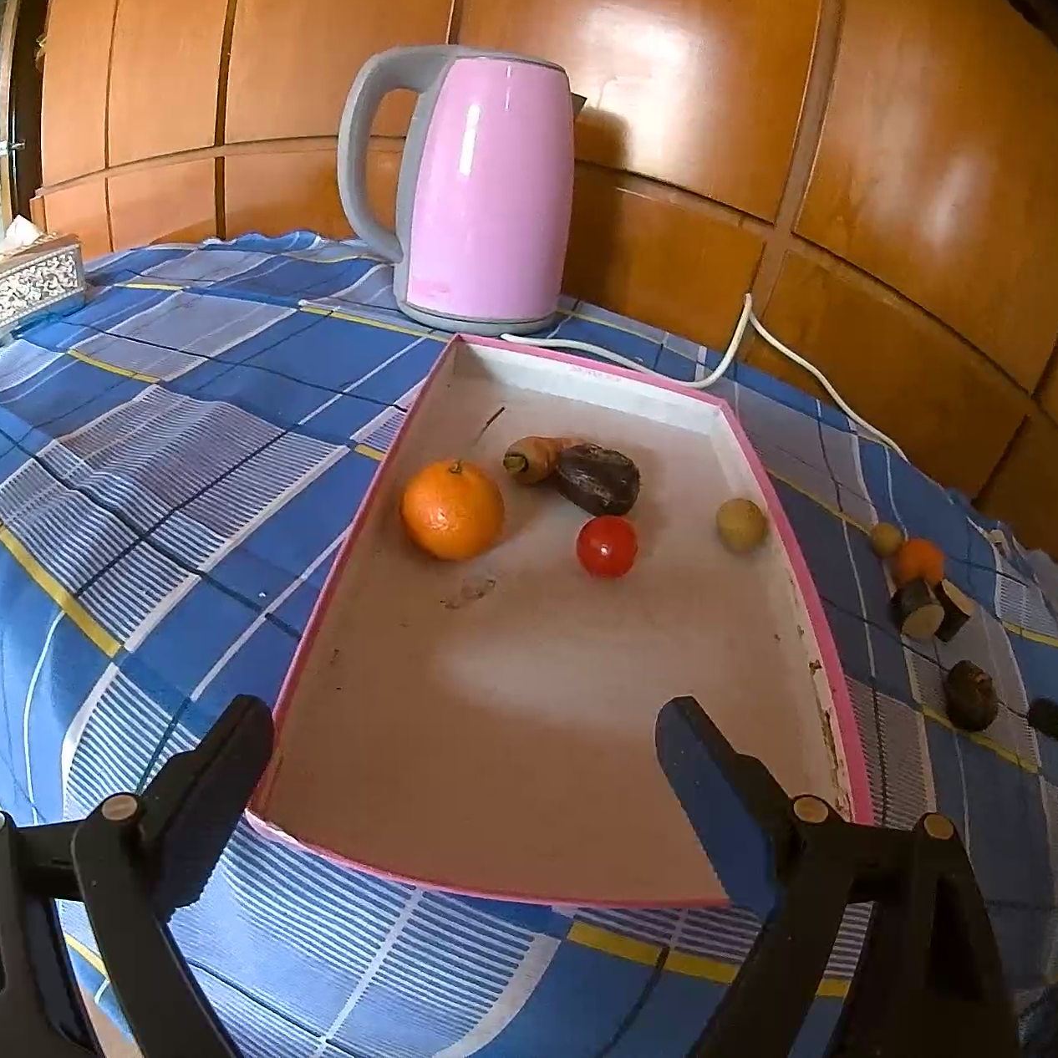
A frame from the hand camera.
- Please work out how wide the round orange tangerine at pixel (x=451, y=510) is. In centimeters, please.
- About 3.9 cm.
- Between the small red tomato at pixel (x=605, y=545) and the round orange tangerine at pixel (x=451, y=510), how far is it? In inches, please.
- About 2.4 in.
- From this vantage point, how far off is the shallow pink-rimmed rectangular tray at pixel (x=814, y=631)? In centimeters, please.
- About 16.8 cm.
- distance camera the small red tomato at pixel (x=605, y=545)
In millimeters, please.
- About 192 mm.
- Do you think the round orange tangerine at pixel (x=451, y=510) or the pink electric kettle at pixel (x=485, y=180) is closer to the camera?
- The round orange tangerine.
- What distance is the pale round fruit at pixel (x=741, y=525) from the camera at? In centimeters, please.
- About 22.0 cm.
